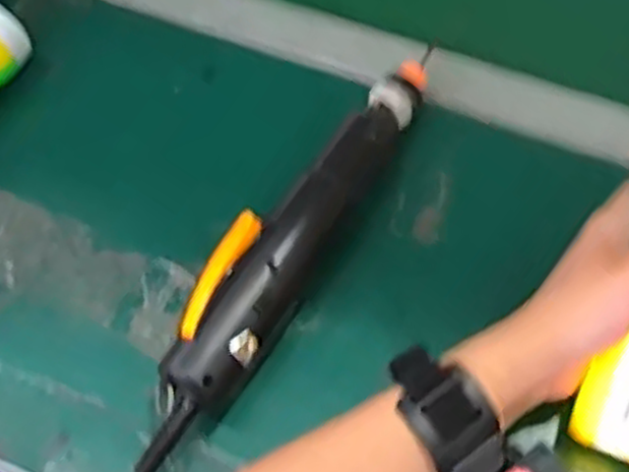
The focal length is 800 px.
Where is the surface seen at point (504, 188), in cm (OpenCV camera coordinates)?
(11.6, -2.9, 47.6)

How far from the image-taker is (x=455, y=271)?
455mm

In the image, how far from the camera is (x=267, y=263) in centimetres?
42.0

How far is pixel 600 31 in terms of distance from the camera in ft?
3.42

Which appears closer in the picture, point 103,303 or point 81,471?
point 81,471

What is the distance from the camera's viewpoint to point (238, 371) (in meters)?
0.40

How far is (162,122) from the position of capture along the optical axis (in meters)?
0.54

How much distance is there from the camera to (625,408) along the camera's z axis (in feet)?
1.19

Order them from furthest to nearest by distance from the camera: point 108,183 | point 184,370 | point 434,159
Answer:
point 108,183 → point 434,159 → point 184,370

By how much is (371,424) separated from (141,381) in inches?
5.53

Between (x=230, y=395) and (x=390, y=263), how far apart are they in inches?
4.67

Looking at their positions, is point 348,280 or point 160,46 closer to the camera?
point 348,280

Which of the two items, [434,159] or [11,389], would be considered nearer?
[11,389]

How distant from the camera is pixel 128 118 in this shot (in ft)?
1.75

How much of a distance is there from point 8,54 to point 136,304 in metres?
0.19

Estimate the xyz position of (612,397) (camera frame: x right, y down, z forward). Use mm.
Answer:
(140, 76, 363)

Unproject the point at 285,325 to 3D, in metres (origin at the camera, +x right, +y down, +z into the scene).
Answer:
(-0.015, 0.047, 0.427)

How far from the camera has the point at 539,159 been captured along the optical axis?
0.48 meters

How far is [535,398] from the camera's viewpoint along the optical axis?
0.37 meters

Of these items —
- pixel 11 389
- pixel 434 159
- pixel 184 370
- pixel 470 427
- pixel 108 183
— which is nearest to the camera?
pixel 470 427

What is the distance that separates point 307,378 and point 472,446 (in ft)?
0.35

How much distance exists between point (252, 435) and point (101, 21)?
0.31 m

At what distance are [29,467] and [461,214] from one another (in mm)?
271
